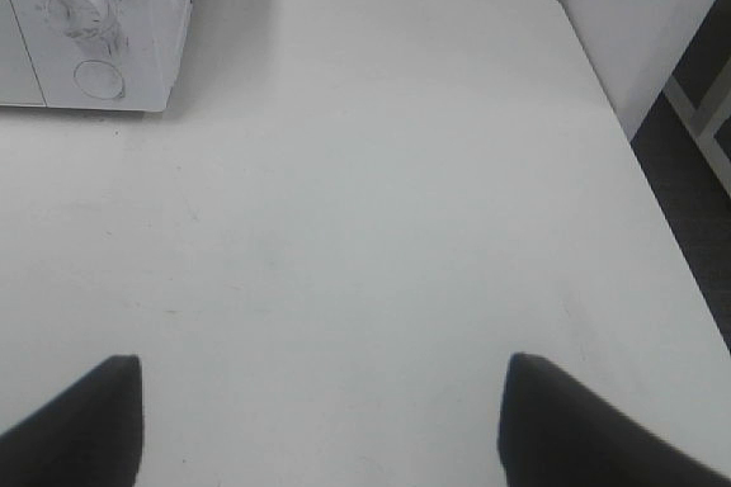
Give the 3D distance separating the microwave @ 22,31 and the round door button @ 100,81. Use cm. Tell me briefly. 6.1cm or so.
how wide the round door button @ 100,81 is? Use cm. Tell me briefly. Somewhere near 3.6cm.
